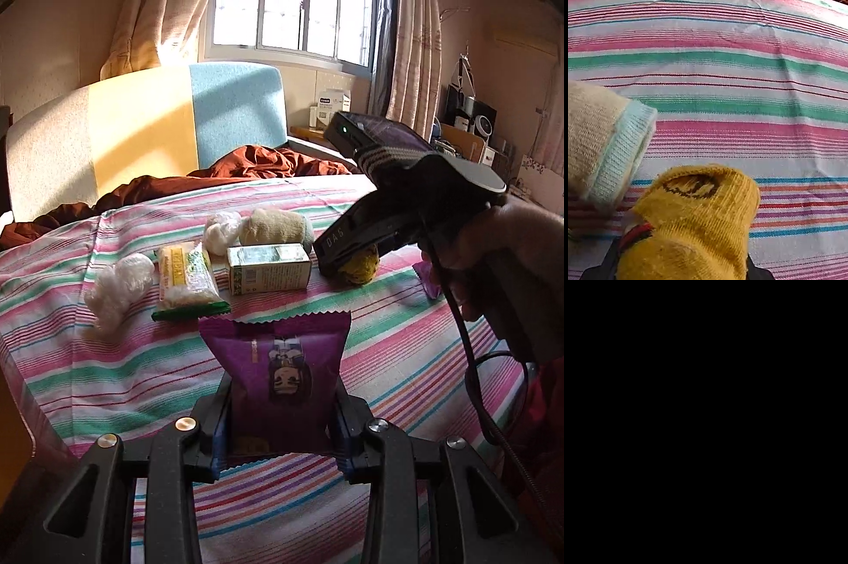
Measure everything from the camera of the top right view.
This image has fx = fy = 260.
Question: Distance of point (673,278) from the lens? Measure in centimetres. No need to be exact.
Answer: 7 cm.

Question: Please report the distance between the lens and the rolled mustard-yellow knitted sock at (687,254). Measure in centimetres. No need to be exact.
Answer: I'd say 8 cm.

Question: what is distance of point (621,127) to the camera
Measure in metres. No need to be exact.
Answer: The depth is 0.10 m.

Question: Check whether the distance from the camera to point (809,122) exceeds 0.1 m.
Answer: yep

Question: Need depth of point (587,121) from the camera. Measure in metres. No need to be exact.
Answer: Roughly 0.10 m from the viewpoint.

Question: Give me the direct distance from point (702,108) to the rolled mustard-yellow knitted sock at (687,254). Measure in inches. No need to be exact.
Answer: Around 4 in.

